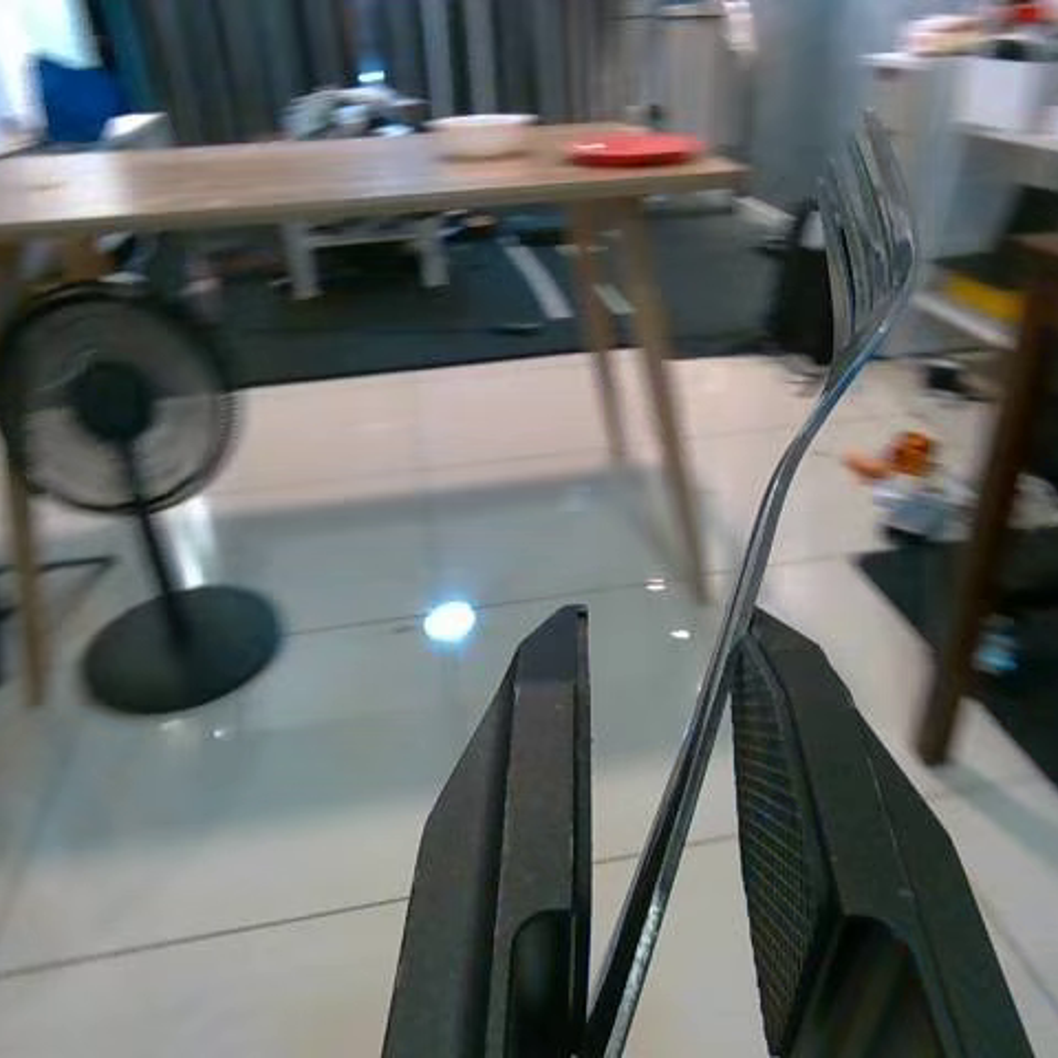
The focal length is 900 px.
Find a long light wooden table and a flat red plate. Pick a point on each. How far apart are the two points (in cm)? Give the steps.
Long light wooden table: pixel (245, 190), depth: about 108.4 cm
Flat red plate: pixel (635, 150), depth: about 113.1 cm
Difference across the image: about 48.3 cm
Depth difference = 113.1 - 108.4 = 4.7 cm
Distance = sqrt(difference across the image^2 + depth difference^2) = sqrt(48.3^2 + 4.7^2) = 48.5 cm
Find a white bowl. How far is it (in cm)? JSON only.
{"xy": [483, 133], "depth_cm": 121.3}
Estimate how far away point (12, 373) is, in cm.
108.6
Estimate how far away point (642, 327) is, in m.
1.25
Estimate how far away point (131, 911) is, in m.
0.96
